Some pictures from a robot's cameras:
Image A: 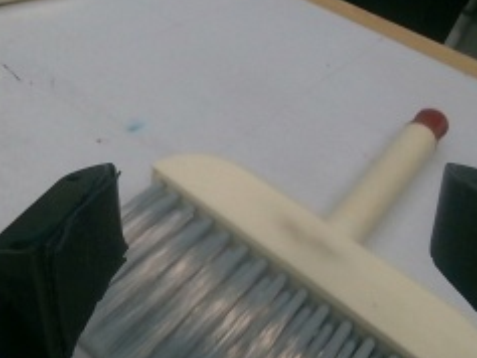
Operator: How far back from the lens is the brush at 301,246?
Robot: 175 mm
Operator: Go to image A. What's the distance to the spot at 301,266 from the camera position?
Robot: 168 mm
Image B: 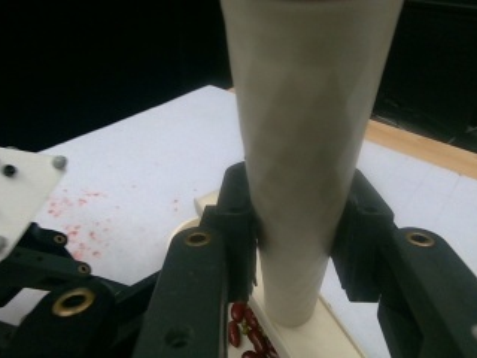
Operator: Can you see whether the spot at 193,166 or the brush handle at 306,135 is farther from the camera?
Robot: The spot at 193,166
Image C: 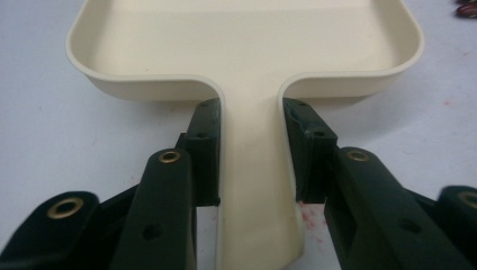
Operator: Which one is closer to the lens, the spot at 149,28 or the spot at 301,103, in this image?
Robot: The spot at 301,103
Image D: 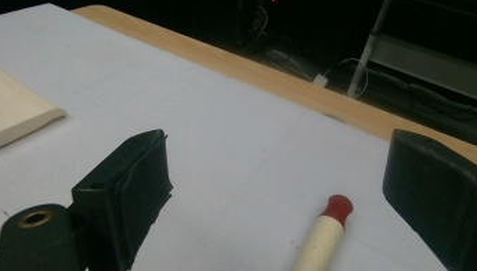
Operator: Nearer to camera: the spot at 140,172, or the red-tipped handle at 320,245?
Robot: The spot at 140,172
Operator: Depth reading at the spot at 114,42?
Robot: 474 mm
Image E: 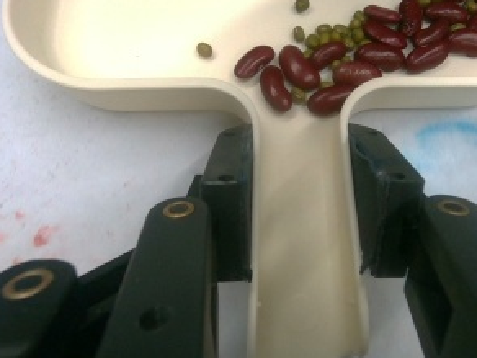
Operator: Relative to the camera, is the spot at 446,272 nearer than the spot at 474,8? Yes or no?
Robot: Yes
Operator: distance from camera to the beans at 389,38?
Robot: 107 mm
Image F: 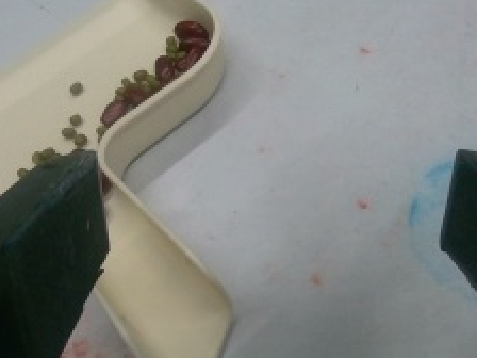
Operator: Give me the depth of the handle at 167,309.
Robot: 138 mm
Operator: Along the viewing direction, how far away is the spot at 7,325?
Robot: 71 mm
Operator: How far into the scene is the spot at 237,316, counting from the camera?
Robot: 132 mm
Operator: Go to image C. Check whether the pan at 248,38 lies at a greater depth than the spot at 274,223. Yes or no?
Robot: Yes
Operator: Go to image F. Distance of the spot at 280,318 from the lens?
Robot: 129 mm
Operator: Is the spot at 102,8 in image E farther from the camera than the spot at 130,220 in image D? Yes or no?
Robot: Yes
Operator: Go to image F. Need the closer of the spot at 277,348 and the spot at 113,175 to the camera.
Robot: The spot at 277,348
